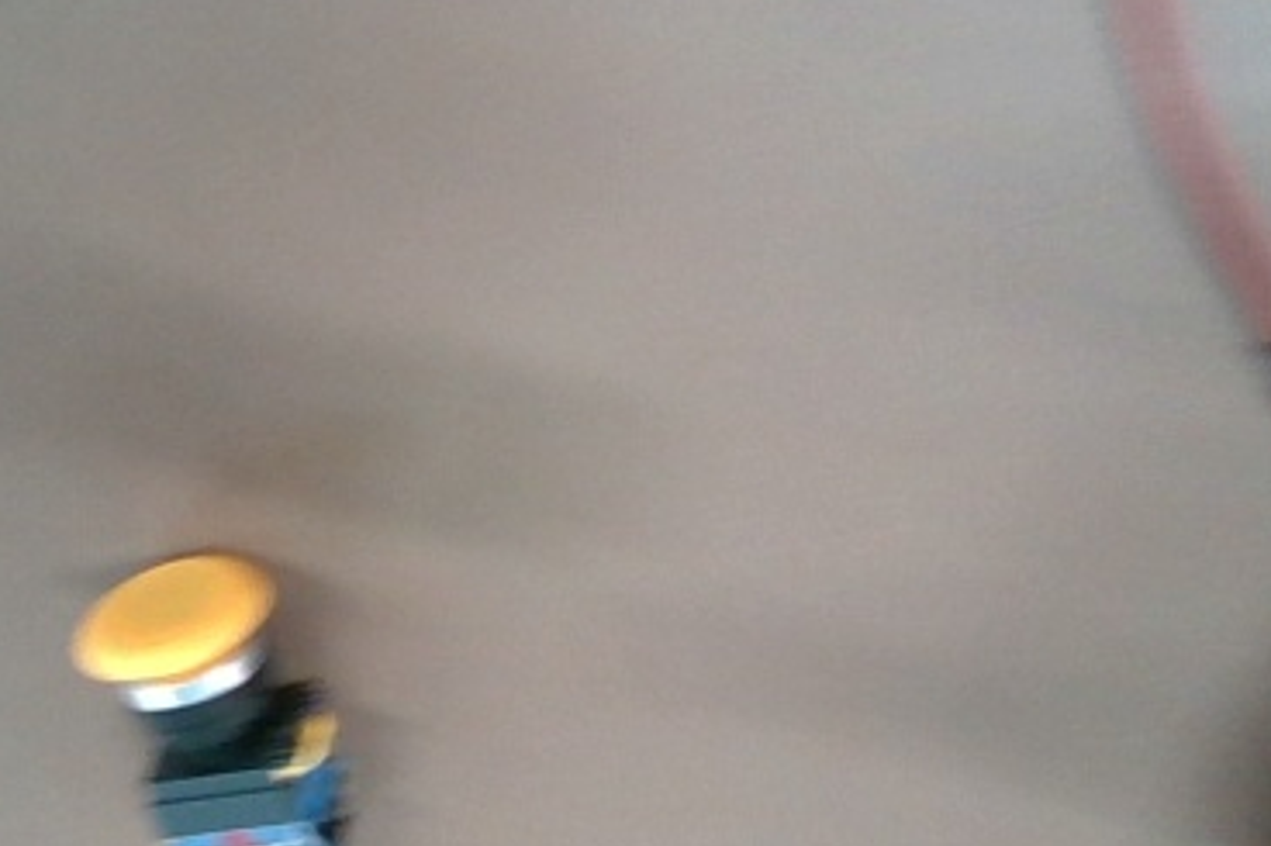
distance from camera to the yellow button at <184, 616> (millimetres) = 278
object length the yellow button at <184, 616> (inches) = 2
